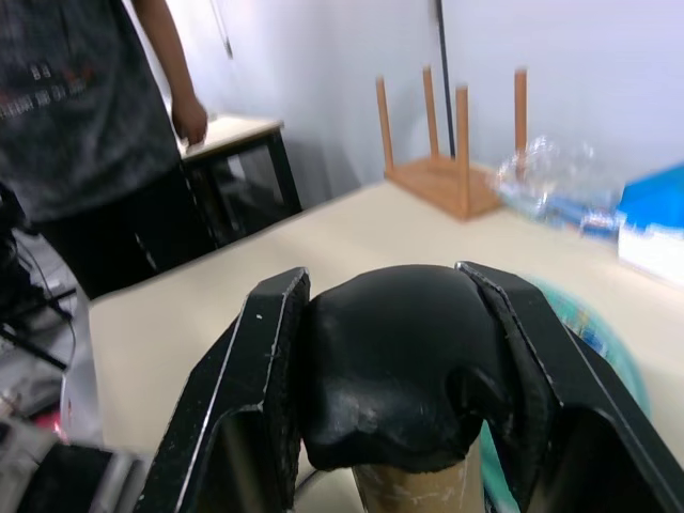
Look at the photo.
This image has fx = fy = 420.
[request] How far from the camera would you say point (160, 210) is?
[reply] 933 mm
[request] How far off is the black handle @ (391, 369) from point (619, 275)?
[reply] 529 mm
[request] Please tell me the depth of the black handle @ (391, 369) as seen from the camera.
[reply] 65 mm
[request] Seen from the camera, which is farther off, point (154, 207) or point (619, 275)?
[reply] Point (154, 207)
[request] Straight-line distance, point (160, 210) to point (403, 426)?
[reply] 975 mm
